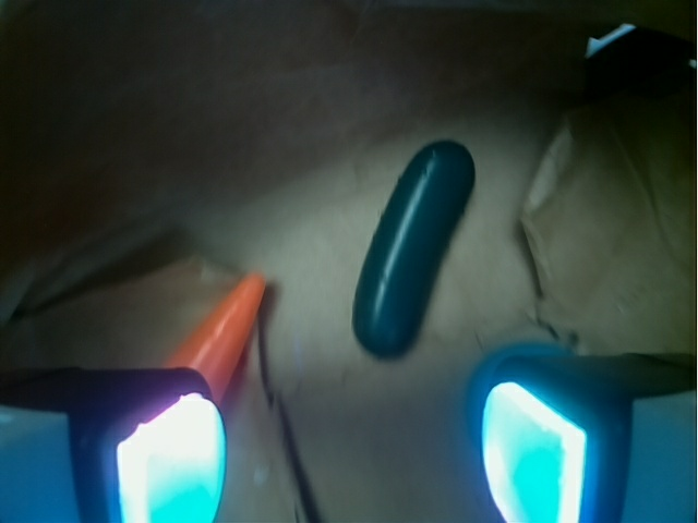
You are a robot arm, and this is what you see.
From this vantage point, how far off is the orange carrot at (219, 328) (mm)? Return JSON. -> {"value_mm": 122}
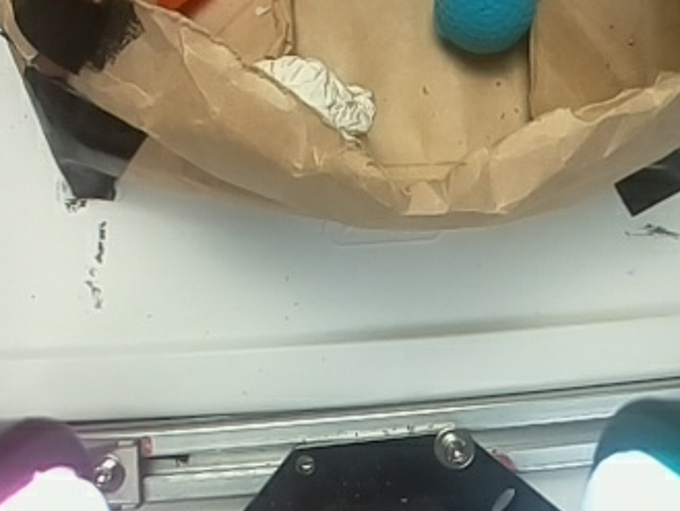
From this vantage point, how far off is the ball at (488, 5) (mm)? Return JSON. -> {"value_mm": 264}
